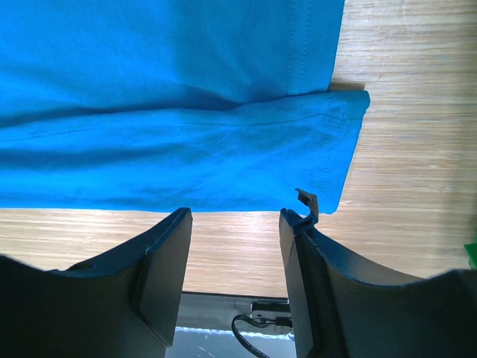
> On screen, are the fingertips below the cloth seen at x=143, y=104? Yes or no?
yes
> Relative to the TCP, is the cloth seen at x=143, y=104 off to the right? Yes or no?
no
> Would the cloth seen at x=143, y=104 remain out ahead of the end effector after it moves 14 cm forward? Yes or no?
no
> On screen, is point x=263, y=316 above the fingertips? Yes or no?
no
